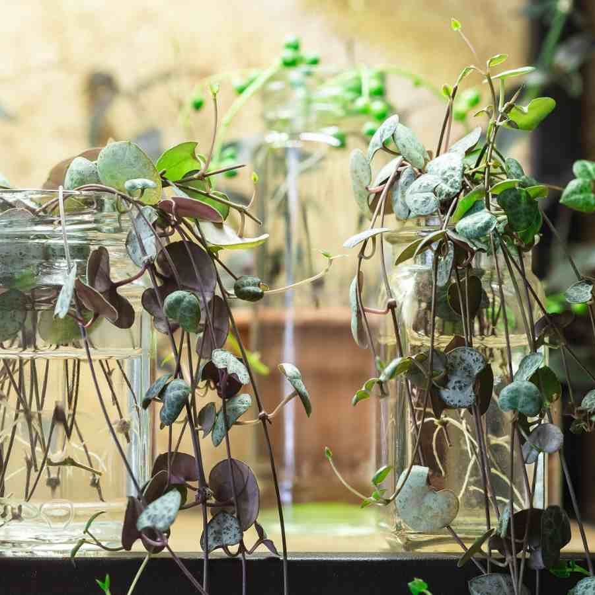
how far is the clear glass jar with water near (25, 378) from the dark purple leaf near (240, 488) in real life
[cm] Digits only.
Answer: 7.6
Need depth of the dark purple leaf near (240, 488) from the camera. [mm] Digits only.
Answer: 382
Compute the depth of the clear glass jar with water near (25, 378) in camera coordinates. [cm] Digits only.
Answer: 41.4
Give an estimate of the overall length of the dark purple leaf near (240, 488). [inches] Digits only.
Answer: 0.7
